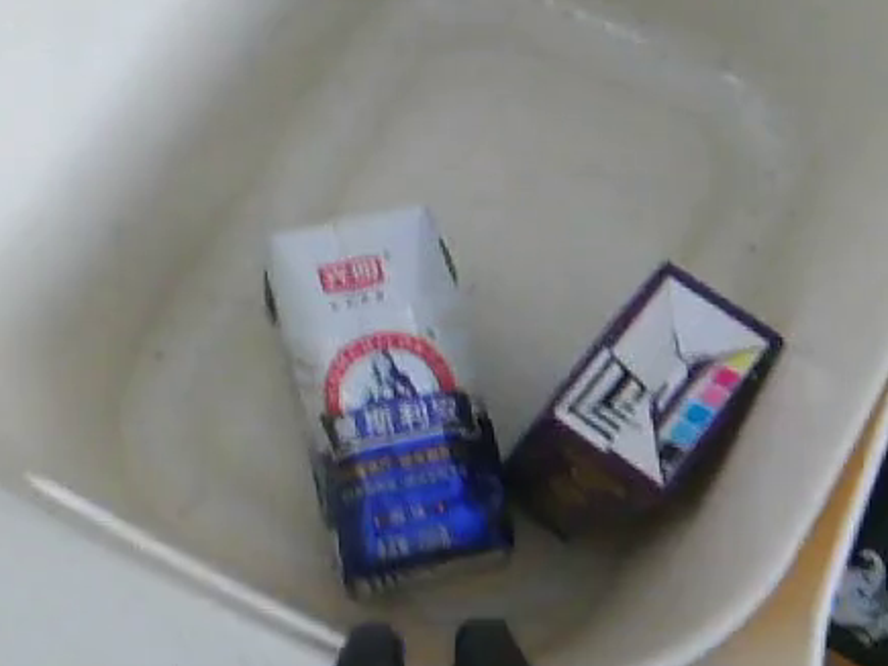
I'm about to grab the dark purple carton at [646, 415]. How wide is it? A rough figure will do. It's about 39 millimetres across.
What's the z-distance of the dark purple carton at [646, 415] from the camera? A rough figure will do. Roughly 216 millimetres from the viewpoint.
